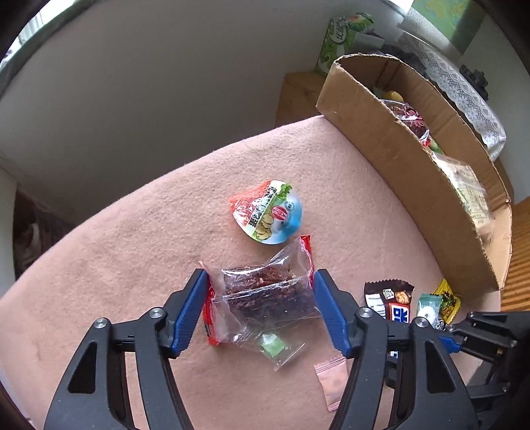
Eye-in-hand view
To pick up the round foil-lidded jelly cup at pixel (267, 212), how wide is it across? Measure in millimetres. 41 millimetres
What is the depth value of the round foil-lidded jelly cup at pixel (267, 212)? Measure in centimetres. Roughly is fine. 12 centimetres
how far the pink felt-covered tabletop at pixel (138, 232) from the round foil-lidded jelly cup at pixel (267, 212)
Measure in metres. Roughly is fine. 0.09 metres
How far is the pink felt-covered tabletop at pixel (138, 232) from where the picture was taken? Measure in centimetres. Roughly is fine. 13 centimetres
